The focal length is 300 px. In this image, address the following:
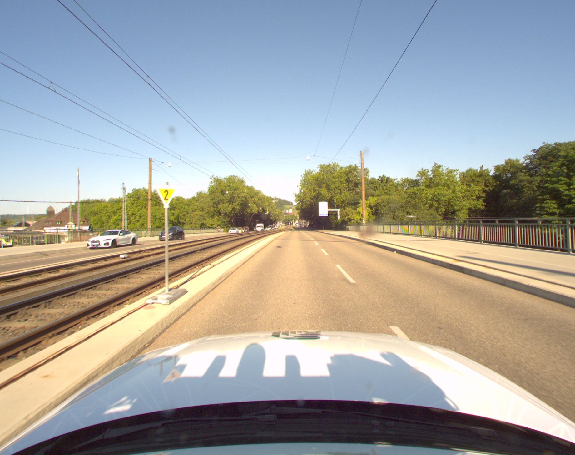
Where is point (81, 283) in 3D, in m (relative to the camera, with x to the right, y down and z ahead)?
(-4.55, 1.22, 6.82)

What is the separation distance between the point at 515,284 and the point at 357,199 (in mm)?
54236

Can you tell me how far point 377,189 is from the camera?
66.7m

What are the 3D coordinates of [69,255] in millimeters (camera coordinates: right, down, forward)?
(-13102, 1599, 18465)

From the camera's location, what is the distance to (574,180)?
31.7 meters

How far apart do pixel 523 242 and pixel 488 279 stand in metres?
7.01

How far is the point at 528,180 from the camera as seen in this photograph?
44.2 metres

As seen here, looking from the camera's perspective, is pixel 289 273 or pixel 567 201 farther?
pixel 567 201

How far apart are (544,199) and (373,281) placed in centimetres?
3927

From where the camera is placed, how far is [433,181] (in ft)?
179

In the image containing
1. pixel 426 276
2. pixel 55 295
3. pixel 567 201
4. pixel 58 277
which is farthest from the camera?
pixel 567 201

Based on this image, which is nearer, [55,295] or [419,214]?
[55,295]

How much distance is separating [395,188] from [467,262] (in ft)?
184

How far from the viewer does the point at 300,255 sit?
12909 mm

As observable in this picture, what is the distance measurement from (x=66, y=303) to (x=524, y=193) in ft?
214

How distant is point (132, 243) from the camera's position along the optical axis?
26.0 meters

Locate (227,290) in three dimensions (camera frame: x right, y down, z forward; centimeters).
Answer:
(-131, 134, 672)

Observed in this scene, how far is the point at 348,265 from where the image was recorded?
32.7ft

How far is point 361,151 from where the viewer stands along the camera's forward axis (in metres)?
42.3

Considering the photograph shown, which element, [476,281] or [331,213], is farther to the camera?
[331,213]

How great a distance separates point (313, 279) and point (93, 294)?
4.85 m

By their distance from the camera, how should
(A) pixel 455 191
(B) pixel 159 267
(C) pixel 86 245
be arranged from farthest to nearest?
(A) pixel 455 191
(C) pixel 86 245
(B) pixel 159 267

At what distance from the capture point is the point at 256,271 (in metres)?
8.98
